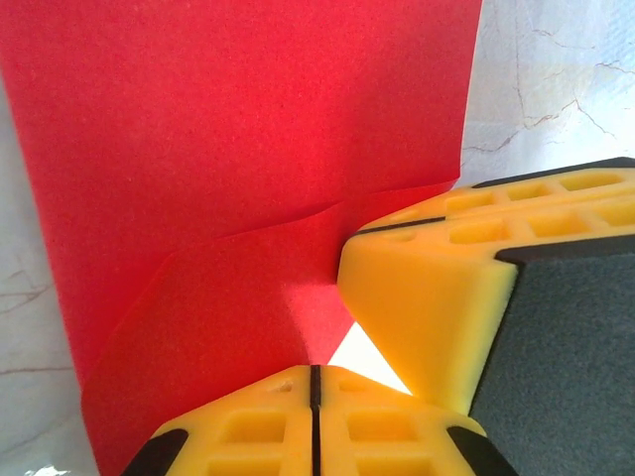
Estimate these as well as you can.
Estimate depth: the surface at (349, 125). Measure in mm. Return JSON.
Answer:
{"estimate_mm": 78}
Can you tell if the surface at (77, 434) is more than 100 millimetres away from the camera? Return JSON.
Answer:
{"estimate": false}
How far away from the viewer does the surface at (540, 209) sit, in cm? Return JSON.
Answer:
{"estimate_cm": 7.2}
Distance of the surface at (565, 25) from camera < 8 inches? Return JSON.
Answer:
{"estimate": true}
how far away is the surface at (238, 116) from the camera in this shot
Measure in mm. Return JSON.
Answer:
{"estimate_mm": 63}
